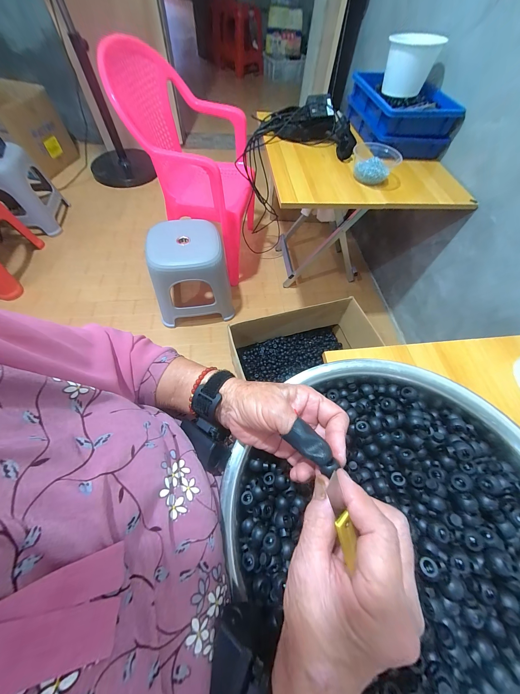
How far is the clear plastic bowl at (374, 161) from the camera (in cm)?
68.7
